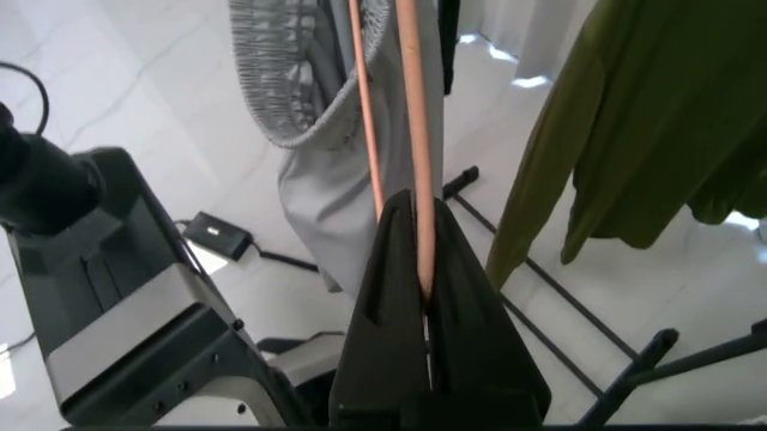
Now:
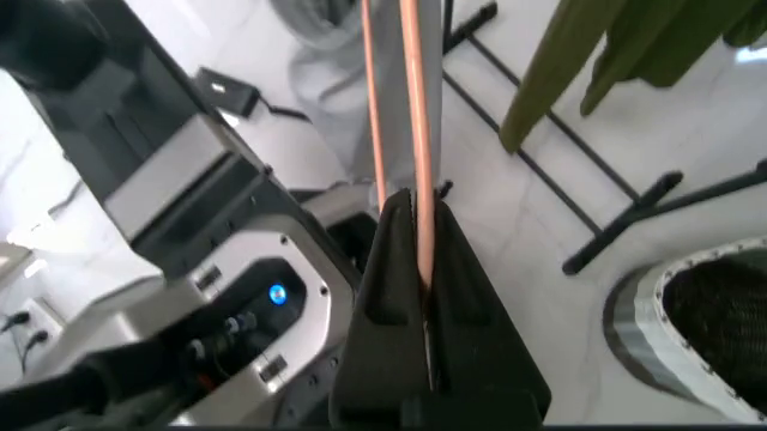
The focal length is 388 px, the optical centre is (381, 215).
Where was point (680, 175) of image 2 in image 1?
[675, 334]
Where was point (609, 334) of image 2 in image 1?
out of view
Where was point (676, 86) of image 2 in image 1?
[652, 248]
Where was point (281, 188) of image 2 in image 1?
[249, 345]
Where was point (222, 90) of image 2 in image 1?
[216, 233]
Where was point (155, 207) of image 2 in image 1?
[103, 364]
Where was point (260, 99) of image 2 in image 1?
[252, 244]
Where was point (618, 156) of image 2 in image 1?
[609, 312]
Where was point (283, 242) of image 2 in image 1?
[240, 411]
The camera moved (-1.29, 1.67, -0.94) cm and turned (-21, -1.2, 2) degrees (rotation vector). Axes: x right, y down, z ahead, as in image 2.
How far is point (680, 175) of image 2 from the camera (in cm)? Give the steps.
Same point in image 1: (675, 334)
Lens distortion: small
Corrected for the turn = (675, 334) rotated by (21, 1.2, -2) degrees = (678, 179)
Disparity in y = 179 − 175 = 4 px, too small to triangulate
Depth by eye ≈ 101.3 cm
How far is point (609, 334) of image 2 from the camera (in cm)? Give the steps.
Same point in image 1: out of view, so can't triangulate
Depth by eye ≈ 93.4 cm
